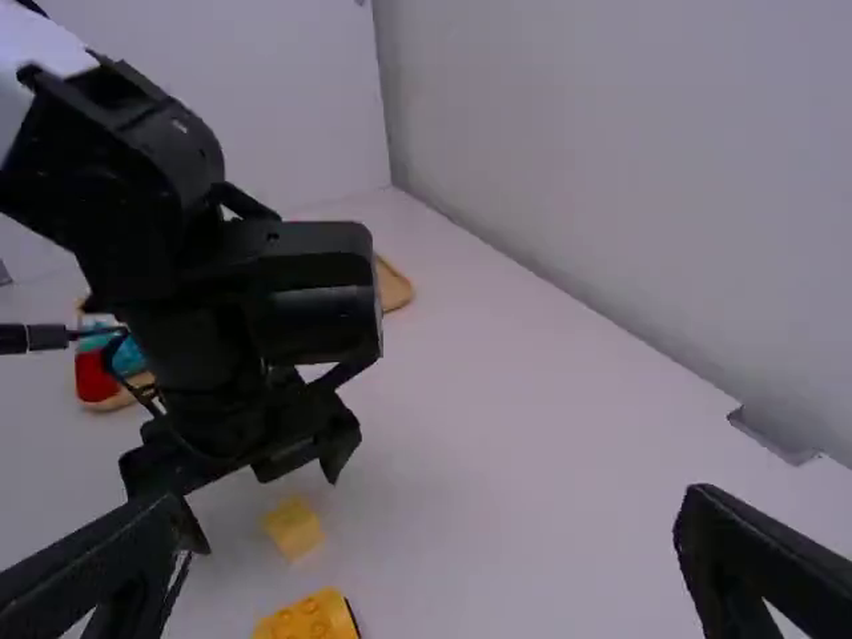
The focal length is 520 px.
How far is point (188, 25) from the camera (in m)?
0.72
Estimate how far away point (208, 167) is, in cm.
22.5
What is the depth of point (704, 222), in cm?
47.1
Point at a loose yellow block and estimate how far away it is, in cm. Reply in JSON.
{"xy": [292, 526], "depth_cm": 37.0}
